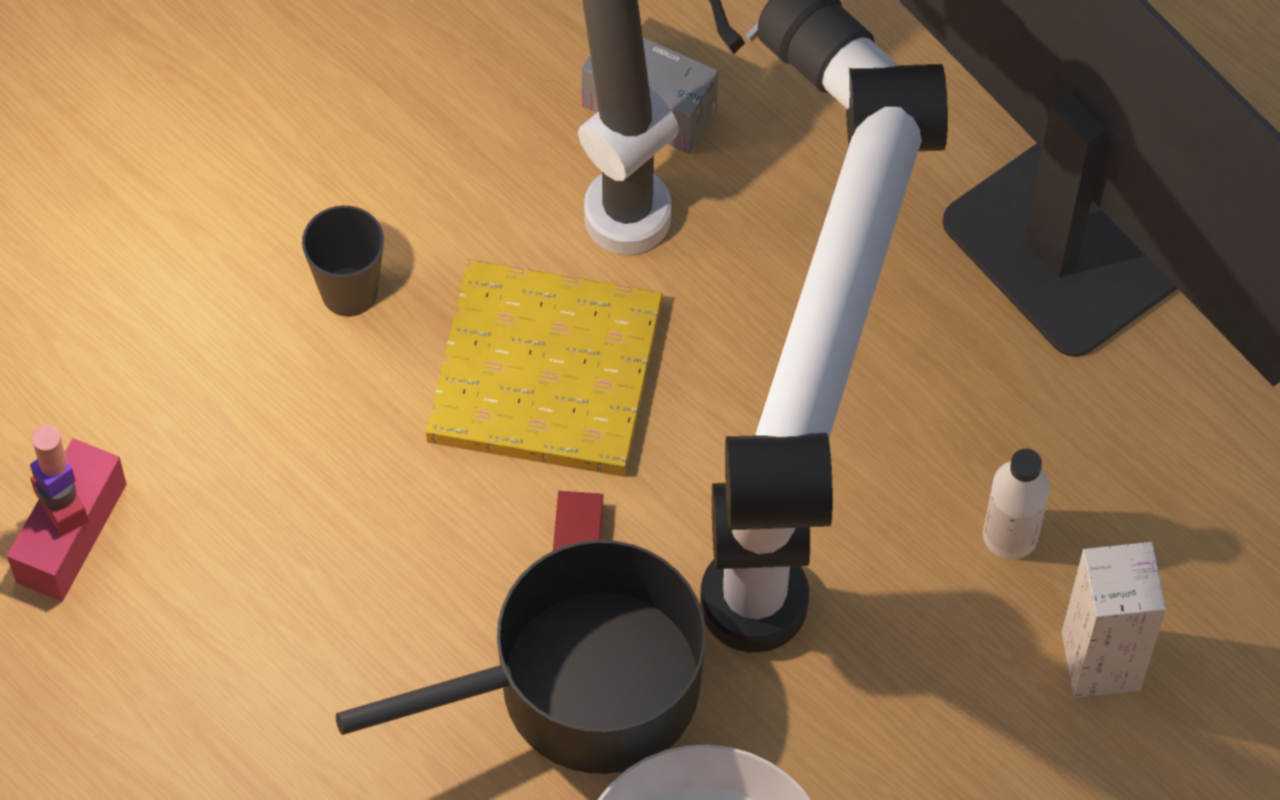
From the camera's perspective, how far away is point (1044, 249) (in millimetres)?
3961

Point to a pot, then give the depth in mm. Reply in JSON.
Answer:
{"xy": [584, 659], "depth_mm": 3779}

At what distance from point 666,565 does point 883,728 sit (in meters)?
0.270

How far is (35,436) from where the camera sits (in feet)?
11.998

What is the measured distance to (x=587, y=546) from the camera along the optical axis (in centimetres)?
371.9

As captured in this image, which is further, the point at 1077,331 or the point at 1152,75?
the point at 1077,331

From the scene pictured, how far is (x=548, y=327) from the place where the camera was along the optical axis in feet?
12.878

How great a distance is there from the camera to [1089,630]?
3639mm

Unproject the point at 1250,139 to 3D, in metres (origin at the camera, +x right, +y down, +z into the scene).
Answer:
(0.558, -0.238, 3.512)

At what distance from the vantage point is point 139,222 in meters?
4.005

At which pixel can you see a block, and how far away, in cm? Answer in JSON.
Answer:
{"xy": [67, 553], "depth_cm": 376.4}

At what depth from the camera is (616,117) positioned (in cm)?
379.3

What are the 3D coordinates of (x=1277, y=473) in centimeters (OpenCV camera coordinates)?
(64.4, 7.4, 388.2)

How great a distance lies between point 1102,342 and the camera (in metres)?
3.945

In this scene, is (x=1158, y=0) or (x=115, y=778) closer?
(x=115, y=778)

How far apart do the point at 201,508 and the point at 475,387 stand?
30.1 centimetres

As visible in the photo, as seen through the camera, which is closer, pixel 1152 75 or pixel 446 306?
pixel 1152 75

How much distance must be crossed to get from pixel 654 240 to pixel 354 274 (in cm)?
32.8

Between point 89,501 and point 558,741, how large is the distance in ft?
1.736
